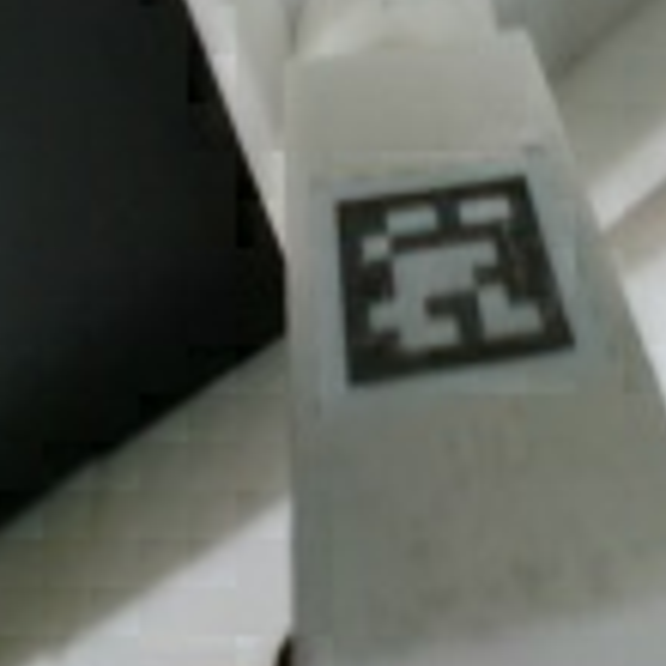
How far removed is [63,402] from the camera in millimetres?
175

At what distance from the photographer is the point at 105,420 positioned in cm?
17.6

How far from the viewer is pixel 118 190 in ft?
0.536

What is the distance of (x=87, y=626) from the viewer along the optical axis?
0.516 ft

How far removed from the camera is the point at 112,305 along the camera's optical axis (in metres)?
0.169

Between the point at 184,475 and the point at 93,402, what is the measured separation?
2.2 cm

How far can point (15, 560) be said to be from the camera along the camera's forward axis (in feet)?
0.579

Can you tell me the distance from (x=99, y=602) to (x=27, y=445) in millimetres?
29

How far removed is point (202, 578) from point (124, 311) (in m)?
0.034

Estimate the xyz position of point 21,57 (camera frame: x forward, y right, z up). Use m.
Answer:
(0.158, -0.049, 0.025)

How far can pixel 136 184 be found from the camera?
0.534 feet

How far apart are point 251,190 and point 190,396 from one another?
0.025 metres

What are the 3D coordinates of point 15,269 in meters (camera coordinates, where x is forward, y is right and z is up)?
(0.169, -0.053, 0.006)

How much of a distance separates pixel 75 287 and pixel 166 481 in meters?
0.025

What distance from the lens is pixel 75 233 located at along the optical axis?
0.166 meters

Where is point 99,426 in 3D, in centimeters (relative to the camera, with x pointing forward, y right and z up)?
(17.6, -4.1, -0.9)

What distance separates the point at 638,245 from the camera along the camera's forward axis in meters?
0.133
